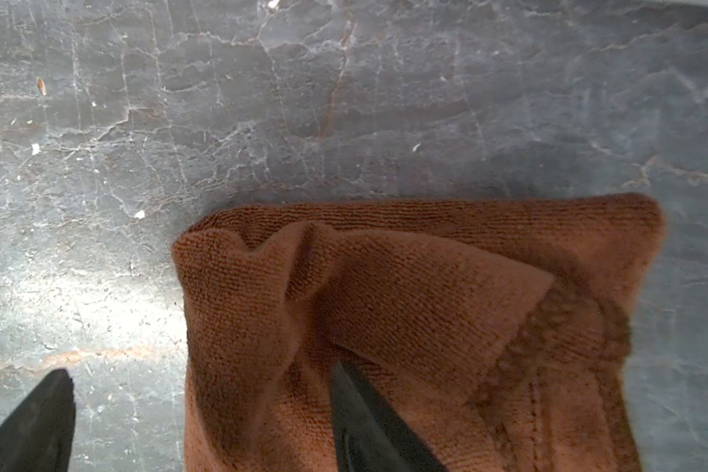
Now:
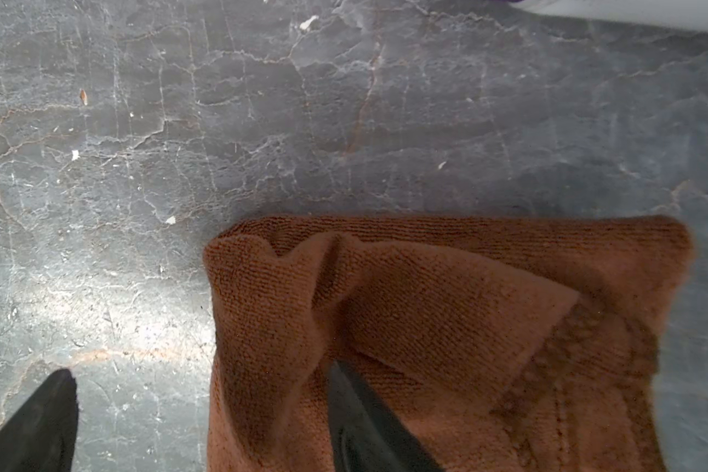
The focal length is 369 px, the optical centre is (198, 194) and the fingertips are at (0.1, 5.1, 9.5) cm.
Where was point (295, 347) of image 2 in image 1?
[268, 345]
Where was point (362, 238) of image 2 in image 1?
[336, 227]
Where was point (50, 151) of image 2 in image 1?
[8, 146]
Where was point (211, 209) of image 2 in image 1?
[181, 201]
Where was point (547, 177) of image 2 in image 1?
[520, 157]
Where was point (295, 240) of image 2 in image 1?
[267, 231]
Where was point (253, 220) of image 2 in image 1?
[224, 212]
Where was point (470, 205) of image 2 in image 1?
[445, 187]
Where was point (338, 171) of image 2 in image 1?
[311, 157]
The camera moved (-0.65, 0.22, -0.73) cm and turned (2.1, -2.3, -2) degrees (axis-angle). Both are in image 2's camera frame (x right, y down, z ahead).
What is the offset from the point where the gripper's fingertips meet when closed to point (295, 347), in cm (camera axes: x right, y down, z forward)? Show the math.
Same point in image 1: (268, 345)
Lens distortion: small
Without the rotation = (268, 345) rotated by (-2.1, 2.3, 2) degrees = (279, 365)
Shift in y = 365 − 347 = 18 px
Pixels from centre = 365 − 194 = 171 px
Depth = (focal length × move down − pixels from centre × move ahead) / shift = (369 × 0.22 − 171 × (-0.73)) / 18 = (81.18 − (-124.83)) / 18 = 206.01 / 18 = 11.4 cm
Right of the camera ≈ 3.0 cm
Down from the camera ≈ 4.4 cm
Offset = (right, down, depth) − fingertips = (3.0, 4.4, 11.4) − (0.1, 5.1, 9.5) = (2.9, -0.7, 1.9) cm
Would the fingertips close on that exact spot? no
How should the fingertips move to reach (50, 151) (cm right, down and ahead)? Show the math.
Same point in image 1: (8, 146)
Lens distortion: small
Without the rotation = (8, 146) rotated by (-2.1, 2.3, 2) degrees = (29, 154)
Shift in x = 29 − 50 = -21 px
Pixels from centre = 29 − 198 = -169 px
Depth = (focal length × move right − pixels from centre × move ahead) / shift = (369 × (-0.65) − (-169) × (-0.73)) / (-21) = (-239.85 − 123.37) / (-21) = -363.22 / (-21) = 17.3 cm
Right of the camera = (x − centre x) × depth / focal length = (50 − 198) × 17.3 / 369 = -6.9 cm
Down from the camera = (y − centre y) × depth / focal length = (151 − 194) × 17.3 / 369 = -2.0 cm
Offset = (right, down, depth) − fingertips = (-6.9, -2.0, 17.3) − (0.1, 5.1, 9.5) = (-7.0, -7.1, 7.8) cm
Would the fingertips close on that exact spot? no
